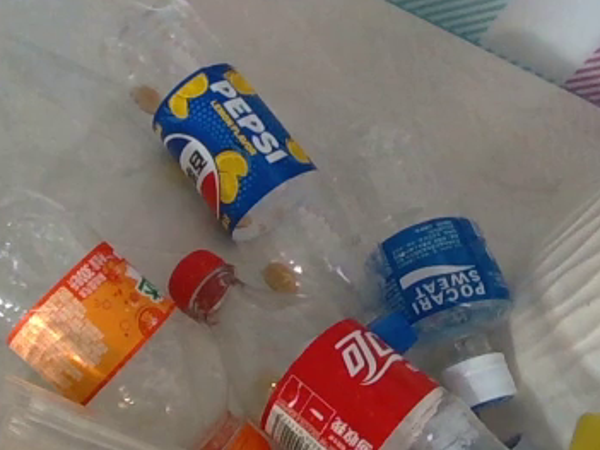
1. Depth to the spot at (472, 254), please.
~13 inches.
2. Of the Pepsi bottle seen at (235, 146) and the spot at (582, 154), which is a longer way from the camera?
The spot at (582, 154).
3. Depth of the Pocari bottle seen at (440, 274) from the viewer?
~13 inches.
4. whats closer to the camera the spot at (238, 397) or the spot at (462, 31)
The spot at (238, 397).
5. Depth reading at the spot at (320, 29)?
~20 inches.
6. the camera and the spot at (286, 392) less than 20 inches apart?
Yep.
